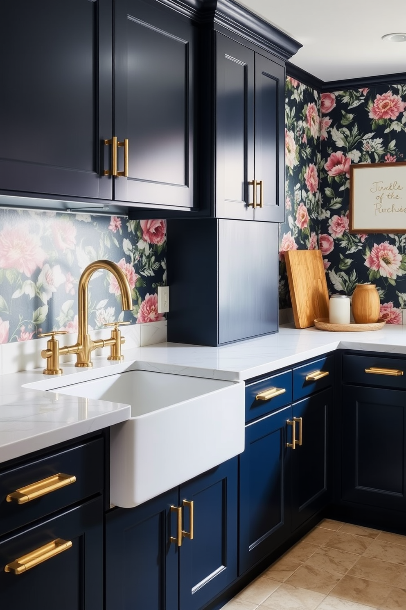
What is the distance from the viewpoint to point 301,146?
382 centimetres

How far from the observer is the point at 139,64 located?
226 centimetres

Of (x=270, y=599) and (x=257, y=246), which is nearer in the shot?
(x=270, y=599)

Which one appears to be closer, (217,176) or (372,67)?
(217,176)

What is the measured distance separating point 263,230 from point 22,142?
155 centimetres

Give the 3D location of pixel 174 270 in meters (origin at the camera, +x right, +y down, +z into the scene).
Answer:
(-0.13, -0.15, 2.97)

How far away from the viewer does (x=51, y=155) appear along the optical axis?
1900 millimetres

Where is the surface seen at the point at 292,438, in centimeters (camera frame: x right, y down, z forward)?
(37, 56, 278)

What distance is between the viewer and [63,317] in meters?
2.43

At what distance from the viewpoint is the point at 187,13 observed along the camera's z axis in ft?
8.25

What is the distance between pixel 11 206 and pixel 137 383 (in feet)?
2.59

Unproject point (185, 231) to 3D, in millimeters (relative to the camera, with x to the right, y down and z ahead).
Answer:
(-76, -322, 2902)

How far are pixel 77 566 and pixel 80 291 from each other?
991 millimetres

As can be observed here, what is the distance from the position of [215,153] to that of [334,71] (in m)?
1.42

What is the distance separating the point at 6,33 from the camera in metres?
1.75

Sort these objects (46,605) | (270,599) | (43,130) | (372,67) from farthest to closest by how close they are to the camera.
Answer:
(372,67)
(270,599)
(43,130)
(46,605)

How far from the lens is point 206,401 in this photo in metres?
2.08

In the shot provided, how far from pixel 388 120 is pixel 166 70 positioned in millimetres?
1830

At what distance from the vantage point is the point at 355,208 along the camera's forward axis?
390 cm

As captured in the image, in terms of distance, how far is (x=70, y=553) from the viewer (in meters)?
1.64

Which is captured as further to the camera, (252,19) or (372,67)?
(372,67)

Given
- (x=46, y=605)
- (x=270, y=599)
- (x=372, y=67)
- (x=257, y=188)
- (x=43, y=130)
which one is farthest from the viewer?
(x=372, y=67)

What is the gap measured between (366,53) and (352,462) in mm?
2020
